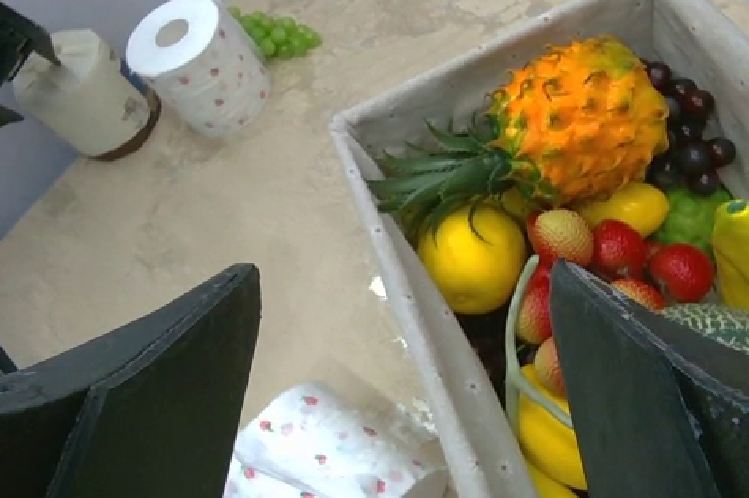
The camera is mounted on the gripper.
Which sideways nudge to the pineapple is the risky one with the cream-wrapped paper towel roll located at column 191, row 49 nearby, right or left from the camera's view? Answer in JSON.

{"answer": "left"}

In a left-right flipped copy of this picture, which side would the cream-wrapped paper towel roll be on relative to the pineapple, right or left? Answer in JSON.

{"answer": "right"}

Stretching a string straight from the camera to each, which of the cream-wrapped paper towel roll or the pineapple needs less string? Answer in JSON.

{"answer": "the pineapple"}

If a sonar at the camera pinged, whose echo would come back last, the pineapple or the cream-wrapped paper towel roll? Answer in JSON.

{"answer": "the cream-wrapped paper towel roll"}

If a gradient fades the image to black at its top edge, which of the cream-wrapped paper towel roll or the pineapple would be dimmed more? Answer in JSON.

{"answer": "the cream-wrapped paper towel roll"}

